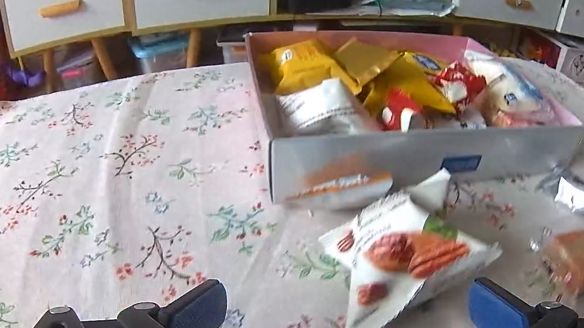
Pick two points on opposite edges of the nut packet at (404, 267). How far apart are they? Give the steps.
True span ~ 5.2 cm
Edge pixels: (370, 205), (424, 302)
Span in the image = sqrt((424 - 370)**2 + (302 - 205)**2) = 111 px
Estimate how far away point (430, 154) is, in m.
0.241
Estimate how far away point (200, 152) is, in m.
0.278
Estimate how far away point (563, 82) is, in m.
0.481
